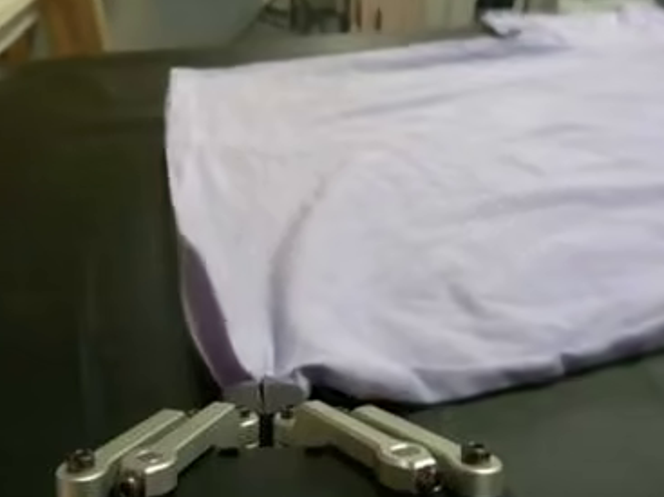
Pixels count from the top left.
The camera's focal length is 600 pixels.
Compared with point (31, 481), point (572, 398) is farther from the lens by 45 mm.
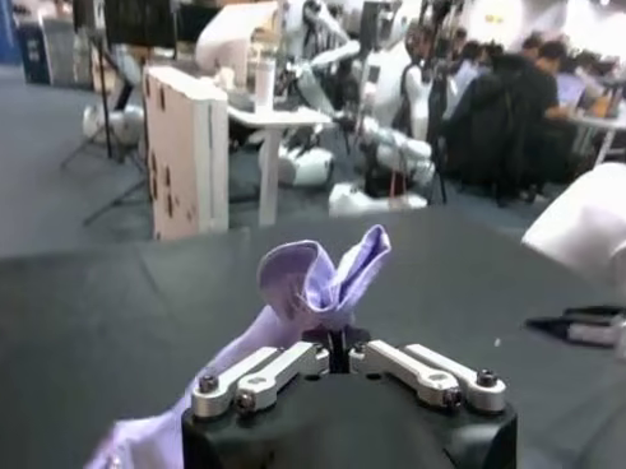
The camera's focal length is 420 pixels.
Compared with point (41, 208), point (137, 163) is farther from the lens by 658 mm.
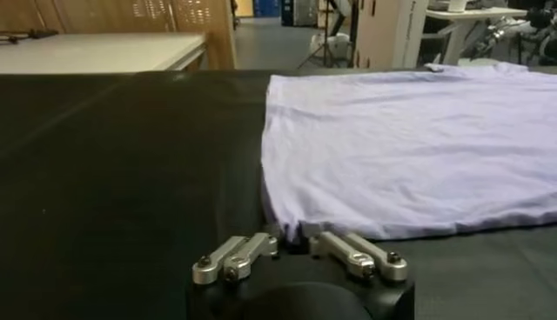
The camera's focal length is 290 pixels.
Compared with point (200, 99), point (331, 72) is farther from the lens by 99 mm.
